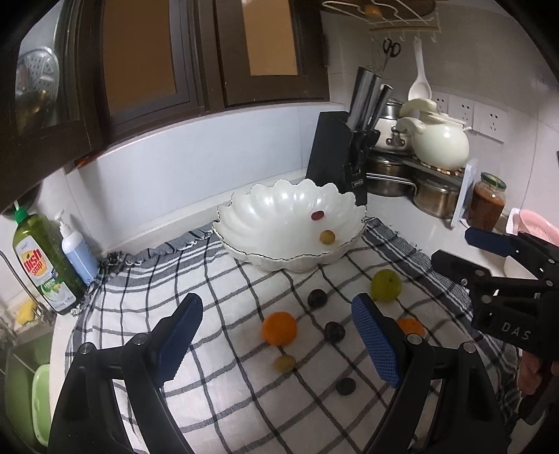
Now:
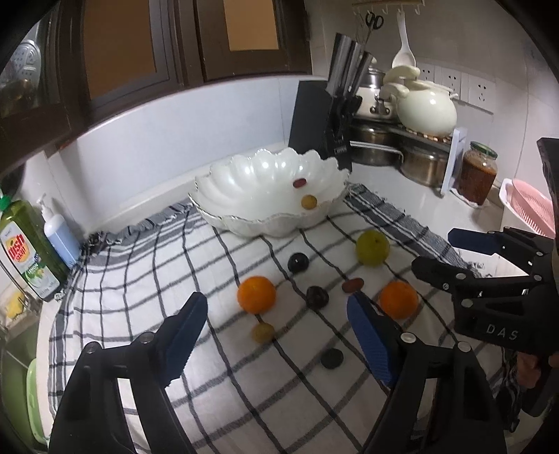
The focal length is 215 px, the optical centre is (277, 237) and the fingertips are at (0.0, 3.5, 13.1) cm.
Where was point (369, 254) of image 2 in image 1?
[383, 291]
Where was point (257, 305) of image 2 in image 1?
[279, 338]
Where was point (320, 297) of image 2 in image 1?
[337, 333]
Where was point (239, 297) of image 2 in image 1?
[263, 330]
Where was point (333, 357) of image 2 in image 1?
[347, 385]
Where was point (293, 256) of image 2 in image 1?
[313, 292]
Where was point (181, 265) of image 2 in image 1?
[204, 295]
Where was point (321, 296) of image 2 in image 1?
[338, 332]
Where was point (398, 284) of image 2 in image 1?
[407, 320]
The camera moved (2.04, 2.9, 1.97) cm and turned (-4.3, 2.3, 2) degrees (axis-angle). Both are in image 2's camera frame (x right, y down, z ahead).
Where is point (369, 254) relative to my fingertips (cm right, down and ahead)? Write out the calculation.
Match in image 1: (383, 291)
Lens distortion: too large to triangulate
Depth by eye ≈ 25.4 cm
Right of the camera ≈ 11.7 cm
Down from the camera ≈ 2.1 cm
From the fingertips = (right, down, depth) - fingertips = (11.7, 2.1, 25.4) - (0.0, 3.5, 13.1) = (11.7, -1.4, 12.3) cm
Between the fingers? no
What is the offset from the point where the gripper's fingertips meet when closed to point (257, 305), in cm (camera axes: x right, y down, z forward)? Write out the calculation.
Match in image 1: (279, 338)
Lens distortion: too large to triangulate
Depth by eye ≈ 22.5 cm
Right of the camera ≈ -2.1 cm
Down from the camera ≈ 7.4 cm
From the fingertips = (right, down, depth) - fingertips = (-2.1, 7.4, 22.5) - (0.0, 3.5, 13.1) = (-2.1, 3.9, 9.4) cm
Between the fingers? no
